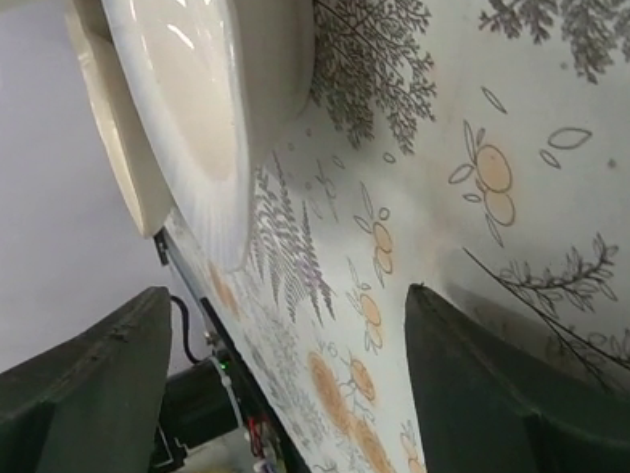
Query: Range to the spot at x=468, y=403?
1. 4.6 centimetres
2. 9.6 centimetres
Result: 2. 9.6 centimetres
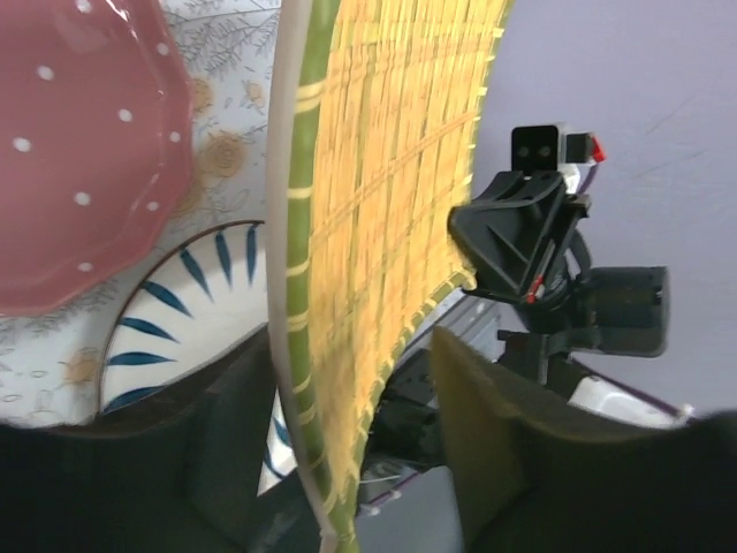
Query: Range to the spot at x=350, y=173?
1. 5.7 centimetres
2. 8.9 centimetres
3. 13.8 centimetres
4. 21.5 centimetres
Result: 3. 13.8 centimetres
